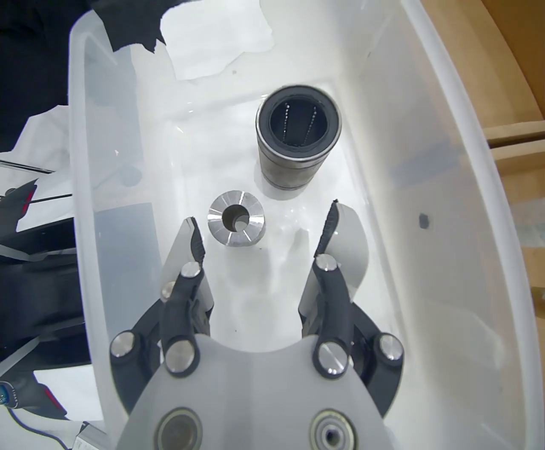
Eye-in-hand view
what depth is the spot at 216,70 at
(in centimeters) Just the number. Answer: 16.4
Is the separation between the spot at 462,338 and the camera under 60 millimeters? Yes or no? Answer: No
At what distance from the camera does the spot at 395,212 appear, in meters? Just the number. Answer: 0.153
